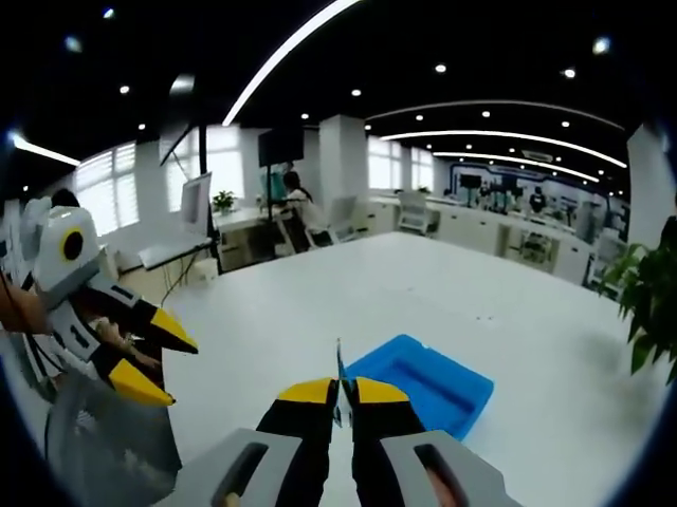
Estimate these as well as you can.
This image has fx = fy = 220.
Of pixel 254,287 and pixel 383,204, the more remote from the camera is pixel 383,204.
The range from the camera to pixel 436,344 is 14.5 inches.
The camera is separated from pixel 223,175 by 147.2 inches.
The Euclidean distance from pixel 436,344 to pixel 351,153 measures 175.8 inches.
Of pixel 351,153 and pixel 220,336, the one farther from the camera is pixel 351,153.
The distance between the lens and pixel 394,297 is 21.2 inches.
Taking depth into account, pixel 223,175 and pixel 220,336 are 174.7 inches apart.
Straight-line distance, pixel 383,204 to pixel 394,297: 118.6 inches.
